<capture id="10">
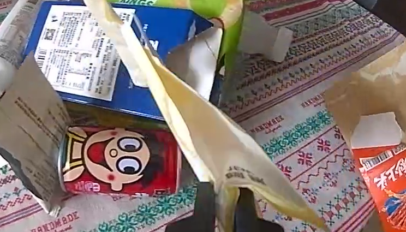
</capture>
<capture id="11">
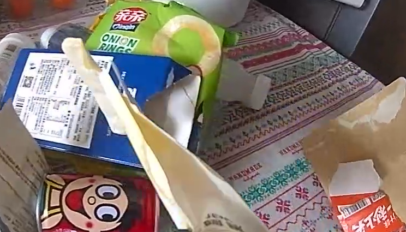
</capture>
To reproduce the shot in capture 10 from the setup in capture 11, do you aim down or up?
down

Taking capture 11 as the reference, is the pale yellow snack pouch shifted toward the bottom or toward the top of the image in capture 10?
toward the top

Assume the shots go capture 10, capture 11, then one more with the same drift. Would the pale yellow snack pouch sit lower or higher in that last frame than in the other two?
lower

